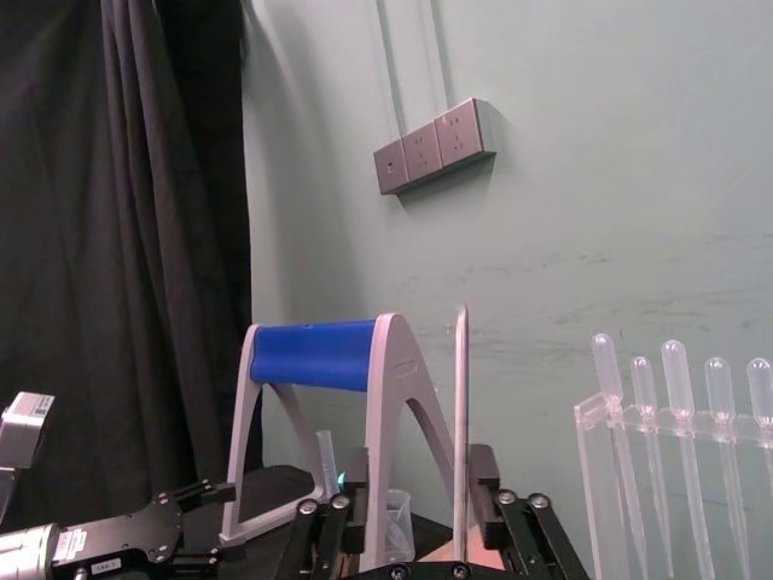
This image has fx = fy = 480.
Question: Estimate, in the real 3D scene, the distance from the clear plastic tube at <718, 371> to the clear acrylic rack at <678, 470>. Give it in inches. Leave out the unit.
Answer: 14.7

